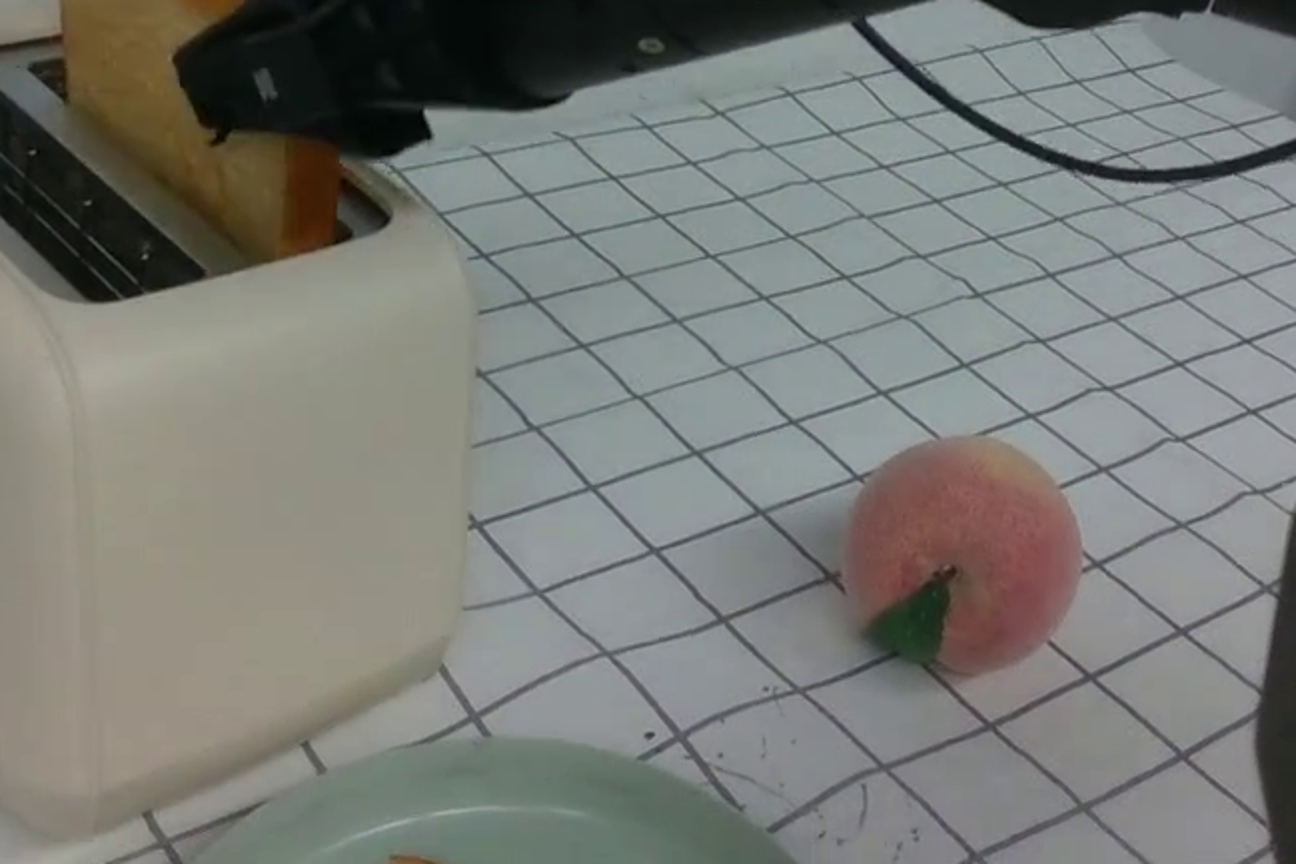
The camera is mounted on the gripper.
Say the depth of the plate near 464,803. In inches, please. From the lens, the plate near 464,803 is about 19.4 in away.
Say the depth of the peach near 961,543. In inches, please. From the lens, the peach near 961,543 is about 21.8 in away.
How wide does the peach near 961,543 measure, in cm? The peach near 961,543 is roughly 7.3 cm across.
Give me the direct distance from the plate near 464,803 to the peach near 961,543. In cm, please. Measured point to point, the plate near 464,803 and the peach near 961,543 are 16.7 cm apart.
